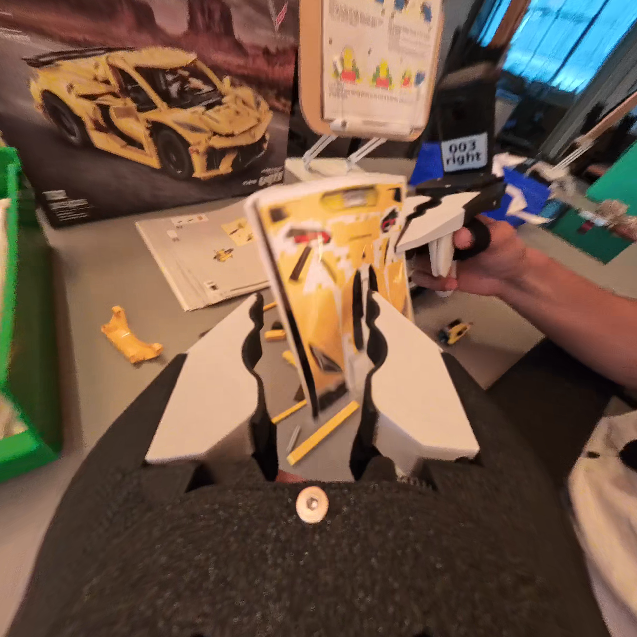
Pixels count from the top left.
The camera sees the stand at [369, 69] at a depth of forty-nine centimetres.
Looking at the long yellow beam at [324, 432] and the instruction booklet at [199, 251], the camera sits closer to the long yellow beam.
Relative to the camera, the sticker sheet at [331, 241] sits at a depth of fifteen centimetres.
Straight-line distance, the stand at [369, 69] to the sticker sheet at [331, 241]: fifty-four centimetres.
The surface at [333, 131] lies at roughly fifty centimetres from the camera.
Going straight from the long yellow beam at [324, 432] to the instruction booklet at [199, 251] covers twenty-nine centimetres.
The surface at [545, 3] has a depth from the camera of four hundred twenty-three centimetres.
From the lens, the surface at [238, 330] is about ten centimetres away.
